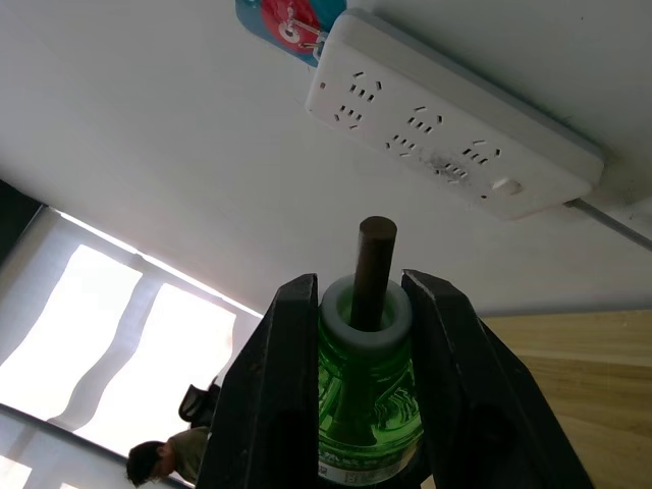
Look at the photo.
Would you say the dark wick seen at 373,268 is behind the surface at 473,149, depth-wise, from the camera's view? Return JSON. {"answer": false}
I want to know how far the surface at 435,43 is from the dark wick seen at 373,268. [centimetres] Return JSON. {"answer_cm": 21}
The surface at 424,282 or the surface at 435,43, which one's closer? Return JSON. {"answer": "surface at 424,282"}
